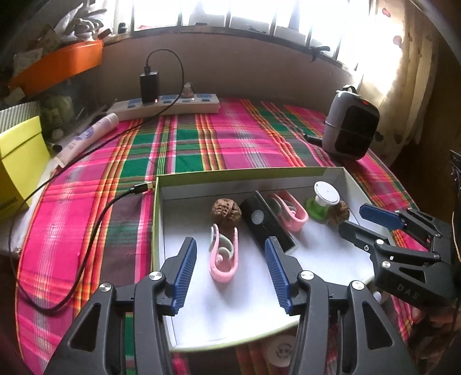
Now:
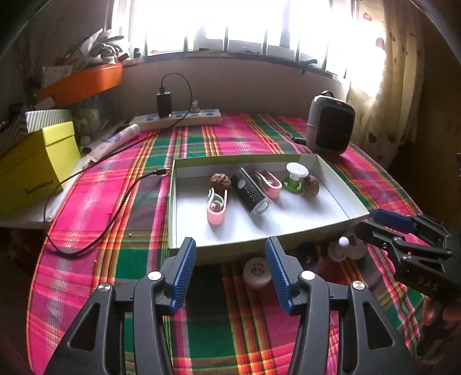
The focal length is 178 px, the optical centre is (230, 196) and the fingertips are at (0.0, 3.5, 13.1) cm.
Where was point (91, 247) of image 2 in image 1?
[65, 304]
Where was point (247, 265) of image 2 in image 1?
[270, 347]
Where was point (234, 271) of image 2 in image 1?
[251, 347]
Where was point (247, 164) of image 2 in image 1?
[259, 181]
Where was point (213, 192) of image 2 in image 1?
[217, 233]
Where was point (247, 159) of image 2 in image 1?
[260, 175]
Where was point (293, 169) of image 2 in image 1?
[322, 193]
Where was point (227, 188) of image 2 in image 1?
[237, 225]
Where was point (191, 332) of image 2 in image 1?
out of view
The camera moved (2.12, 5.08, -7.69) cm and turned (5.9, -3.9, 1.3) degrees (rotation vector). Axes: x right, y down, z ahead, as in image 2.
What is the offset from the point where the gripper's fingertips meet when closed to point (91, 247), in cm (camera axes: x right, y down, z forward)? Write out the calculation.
In image 1: (65, 304)
Lens distortion: too large to triangulate
Depth: about 16.1 cm
Right of the camera: about -17.0 cm
Down from the camera: about 6.2 cm
Offset = (right, down, depth) - fingertips = (-17.0, 6.2, 16.1) - (0.0, 3.5, 13.1) = (-17.0, 2.7, 3.0) cm
Between the fingers? no
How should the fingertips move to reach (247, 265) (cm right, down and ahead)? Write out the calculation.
In image 1: (270, 347)
Lens distortion: too large to triangulate
Depth: about 15.1 cm
Right of the camera: about 1.5 cm
Down from the camera: about 6.2 cm
Offset = (right, down, depth) - fingertips = (1.5, 6.2, 15.1) - (0.0, 3.5, 13.1) = (1.5, 2.7, 2.0) cm
Between the fingers? no
